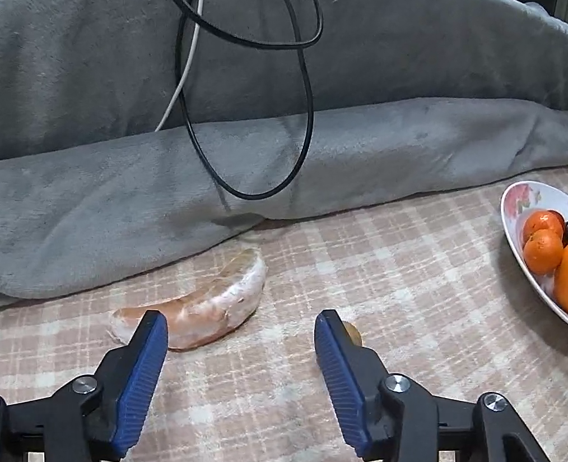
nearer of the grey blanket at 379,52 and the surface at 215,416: surface at 215,416
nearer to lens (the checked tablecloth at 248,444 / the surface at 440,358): checked tablecloth at 248,444
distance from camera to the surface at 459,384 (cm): 18.4
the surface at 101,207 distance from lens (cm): 20.6
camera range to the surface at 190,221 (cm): 22.6
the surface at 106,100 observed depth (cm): 20.1
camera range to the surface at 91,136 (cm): 21.3
